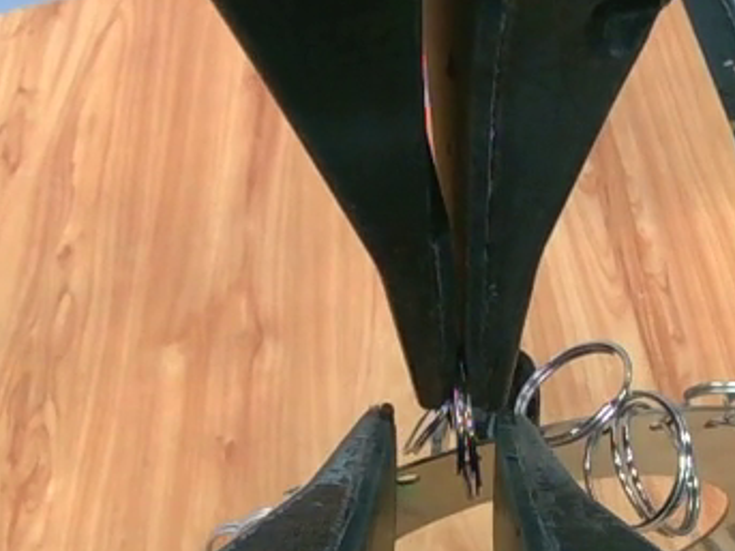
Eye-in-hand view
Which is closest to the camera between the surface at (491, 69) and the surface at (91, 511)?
The surface at (491, 69)
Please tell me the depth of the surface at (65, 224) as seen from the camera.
55.9 centimeters
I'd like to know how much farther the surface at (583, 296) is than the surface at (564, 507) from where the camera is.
31.9 centimeters
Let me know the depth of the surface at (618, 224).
44.2 centimeters
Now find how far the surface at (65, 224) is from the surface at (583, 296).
30.9 centimeters
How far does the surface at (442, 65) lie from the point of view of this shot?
10.7 centimeters
